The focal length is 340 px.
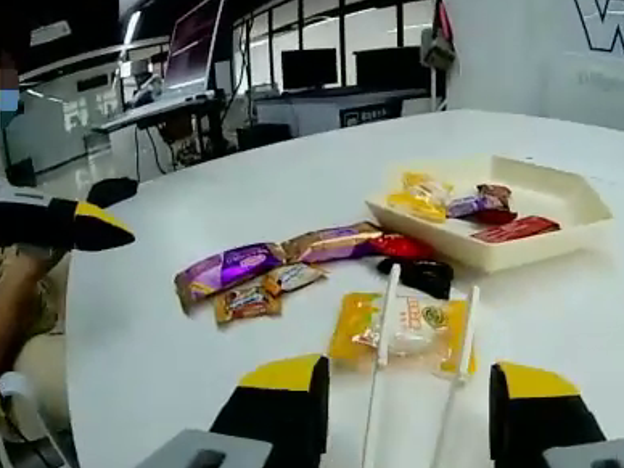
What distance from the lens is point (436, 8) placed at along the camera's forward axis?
213.0cm

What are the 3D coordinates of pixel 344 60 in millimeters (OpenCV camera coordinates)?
(333, -2269, 4045)

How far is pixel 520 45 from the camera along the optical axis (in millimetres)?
1892

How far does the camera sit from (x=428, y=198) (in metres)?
0.281

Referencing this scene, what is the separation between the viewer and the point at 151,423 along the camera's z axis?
13.7 centimetres

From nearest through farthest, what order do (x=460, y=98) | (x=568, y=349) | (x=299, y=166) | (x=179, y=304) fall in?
1. (x=568, y=349)
2. (x=179, y=304)
3. (x=299, y=166)
4. (x=460, y=98)

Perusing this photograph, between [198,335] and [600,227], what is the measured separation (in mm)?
277

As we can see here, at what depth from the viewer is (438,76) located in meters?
2.431

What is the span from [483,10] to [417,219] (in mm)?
2719

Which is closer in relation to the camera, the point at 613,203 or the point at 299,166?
the point at 613,203

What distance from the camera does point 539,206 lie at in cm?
27.3

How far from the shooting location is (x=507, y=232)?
0.696 feet

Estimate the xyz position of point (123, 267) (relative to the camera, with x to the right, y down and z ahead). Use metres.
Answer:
(-0.184, 0.034, 0.288)

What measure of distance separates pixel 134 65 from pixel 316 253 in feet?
18.981

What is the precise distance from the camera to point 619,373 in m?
0.103

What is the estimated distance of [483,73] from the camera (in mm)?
2177

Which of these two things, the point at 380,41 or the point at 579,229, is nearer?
the point at 579,229

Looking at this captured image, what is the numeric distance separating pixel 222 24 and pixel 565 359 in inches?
31.00

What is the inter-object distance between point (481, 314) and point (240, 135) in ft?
9.187

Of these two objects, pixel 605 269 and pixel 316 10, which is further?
pixel 316 10

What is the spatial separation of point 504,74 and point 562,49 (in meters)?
0.524

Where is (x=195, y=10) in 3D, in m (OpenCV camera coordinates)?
(-0.354, -0.566, 0.726)

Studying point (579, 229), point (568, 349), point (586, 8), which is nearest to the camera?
point (568, 349)
